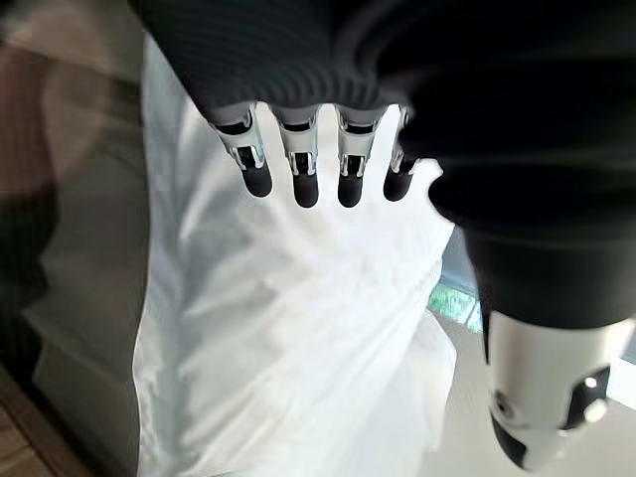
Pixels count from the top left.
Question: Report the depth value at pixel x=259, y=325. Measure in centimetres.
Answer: 29.9 cm

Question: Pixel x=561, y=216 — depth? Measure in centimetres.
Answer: 4.6 cm

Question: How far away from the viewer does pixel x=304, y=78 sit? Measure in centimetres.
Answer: 6.9 cm

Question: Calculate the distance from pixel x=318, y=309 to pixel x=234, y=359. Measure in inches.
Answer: 3.9 in

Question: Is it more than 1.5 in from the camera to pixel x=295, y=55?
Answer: Yes

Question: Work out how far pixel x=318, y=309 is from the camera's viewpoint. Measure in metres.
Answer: 0.343 m

